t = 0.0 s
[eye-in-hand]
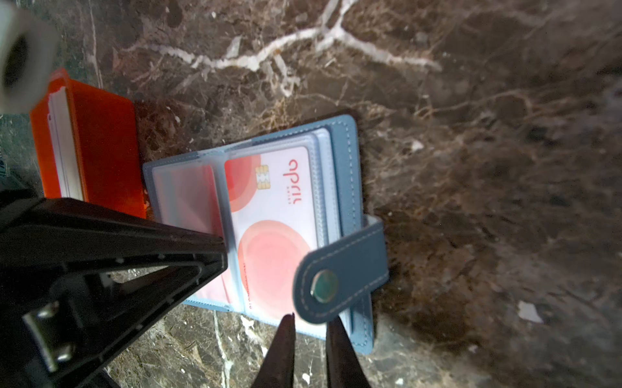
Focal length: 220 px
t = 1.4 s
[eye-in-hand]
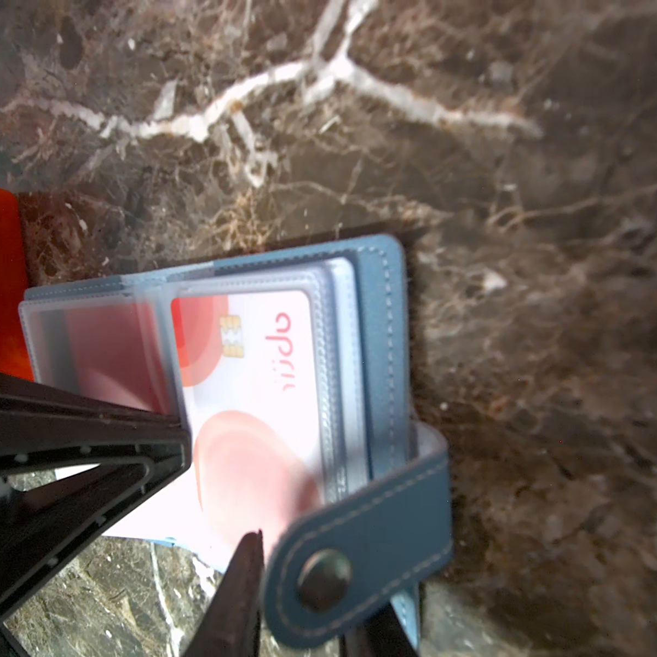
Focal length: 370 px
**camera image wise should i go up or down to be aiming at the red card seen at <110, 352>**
Up.

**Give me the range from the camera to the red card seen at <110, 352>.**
14.0 cm.

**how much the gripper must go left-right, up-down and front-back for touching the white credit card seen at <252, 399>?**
Left by 1.1 cm / up by 2.7 cm / forward by 2.5 cm.

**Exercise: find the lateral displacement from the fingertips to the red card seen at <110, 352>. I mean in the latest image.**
Left by 6.9 cm.

